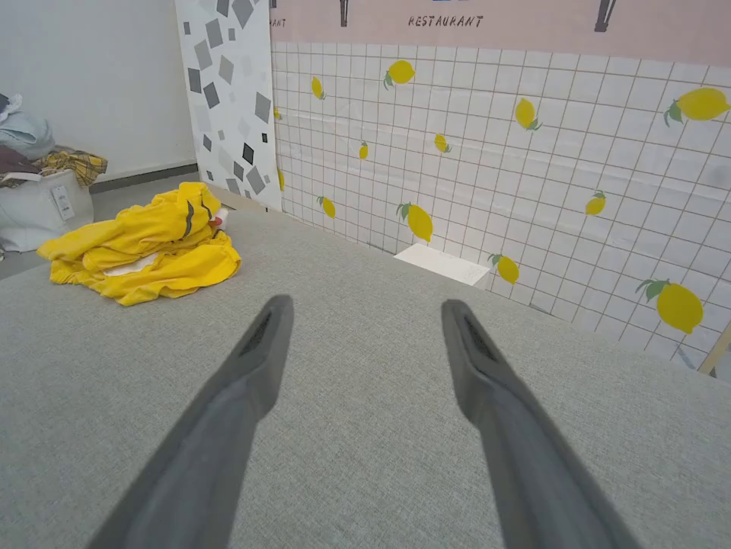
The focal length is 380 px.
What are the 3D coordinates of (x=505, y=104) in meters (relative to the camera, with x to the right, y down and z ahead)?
(0.291, -0.350, 0.779)

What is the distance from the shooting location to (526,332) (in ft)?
1.20

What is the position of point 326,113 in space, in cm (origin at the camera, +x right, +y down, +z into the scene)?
(-11.1, -46.1, 106.7)

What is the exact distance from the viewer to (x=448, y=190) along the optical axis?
0.93 meters

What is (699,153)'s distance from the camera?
2.048ft

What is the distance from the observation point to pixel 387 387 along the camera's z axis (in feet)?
0.94

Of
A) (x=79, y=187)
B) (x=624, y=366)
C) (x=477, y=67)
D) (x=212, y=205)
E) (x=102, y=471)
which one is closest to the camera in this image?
(x=102, y=471)

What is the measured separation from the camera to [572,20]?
25.98 inches

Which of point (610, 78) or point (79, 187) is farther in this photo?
point (79, 187)

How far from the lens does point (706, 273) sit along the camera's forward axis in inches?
26.67

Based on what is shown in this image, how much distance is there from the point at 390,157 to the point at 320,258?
0.61 meters

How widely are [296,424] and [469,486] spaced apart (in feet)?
0.38

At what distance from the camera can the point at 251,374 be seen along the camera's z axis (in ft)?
0.27

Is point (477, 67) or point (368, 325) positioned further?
point (477, 67)

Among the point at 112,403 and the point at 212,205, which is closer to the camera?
the point at 112,403

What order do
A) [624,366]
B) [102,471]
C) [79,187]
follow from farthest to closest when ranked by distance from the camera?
[79,187] > [624,366] > [102,471]

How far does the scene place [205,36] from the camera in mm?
1246

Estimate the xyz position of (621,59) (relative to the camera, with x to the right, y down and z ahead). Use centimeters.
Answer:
(44.0, -37.0, 64.1)

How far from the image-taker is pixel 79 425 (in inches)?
9.88

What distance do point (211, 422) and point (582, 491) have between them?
0.206 ft

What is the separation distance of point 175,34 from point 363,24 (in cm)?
121.8

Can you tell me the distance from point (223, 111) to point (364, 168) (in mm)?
658

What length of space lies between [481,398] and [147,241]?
0.40 metres
